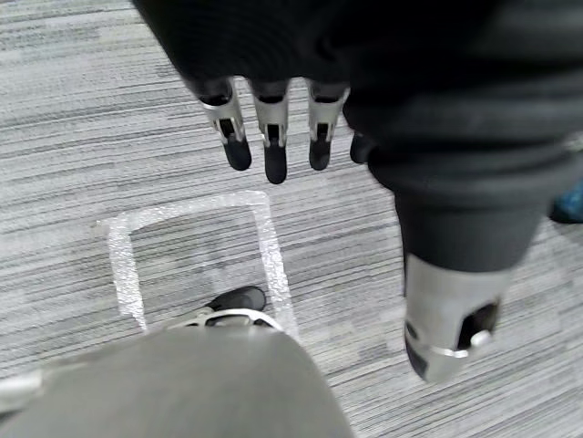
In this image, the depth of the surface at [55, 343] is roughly 463 millimeters.
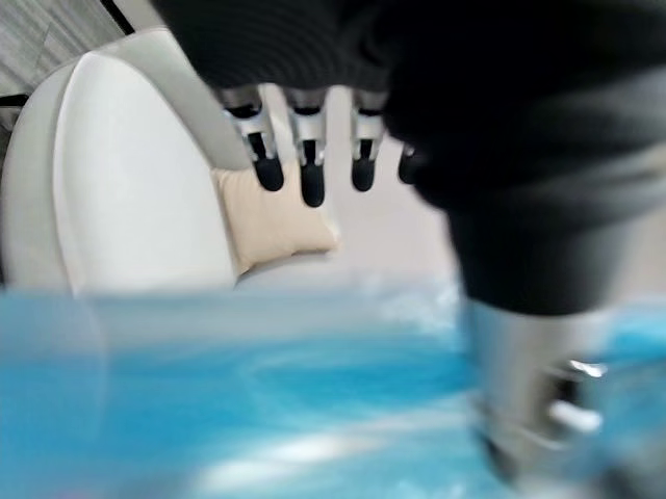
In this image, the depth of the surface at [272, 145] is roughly 128 millimeters.
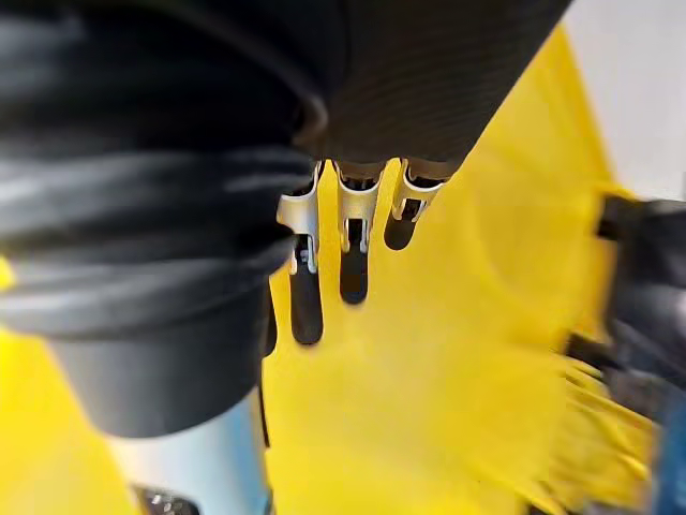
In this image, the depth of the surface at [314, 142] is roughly 66 millimeters.
